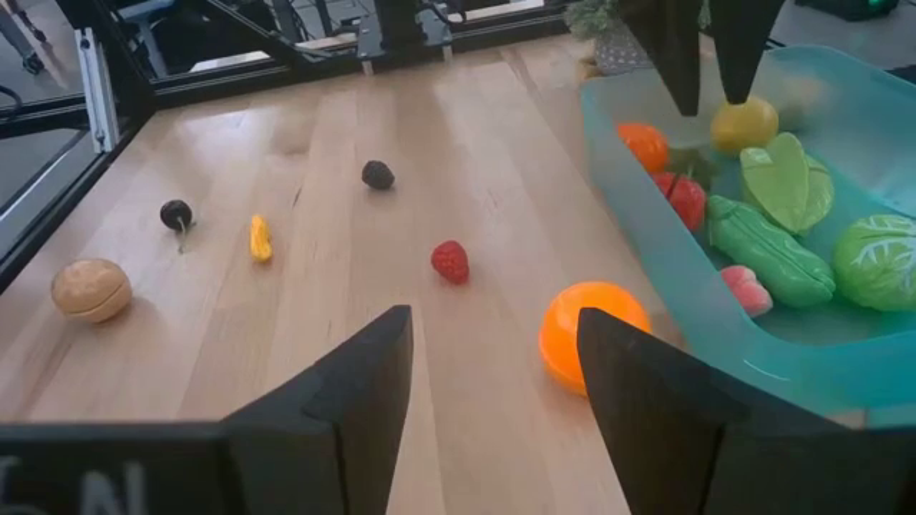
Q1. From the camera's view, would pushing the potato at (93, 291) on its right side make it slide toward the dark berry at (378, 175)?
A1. No.

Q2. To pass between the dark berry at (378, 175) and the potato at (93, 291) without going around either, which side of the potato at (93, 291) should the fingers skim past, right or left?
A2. Right.

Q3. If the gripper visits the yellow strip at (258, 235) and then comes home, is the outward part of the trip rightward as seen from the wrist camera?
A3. No.

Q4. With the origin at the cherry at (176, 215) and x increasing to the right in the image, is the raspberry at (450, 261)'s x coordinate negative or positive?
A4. Positive.

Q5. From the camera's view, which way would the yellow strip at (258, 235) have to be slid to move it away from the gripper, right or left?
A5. Left.

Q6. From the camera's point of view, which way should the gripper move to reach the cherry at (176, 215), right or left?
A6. Left.

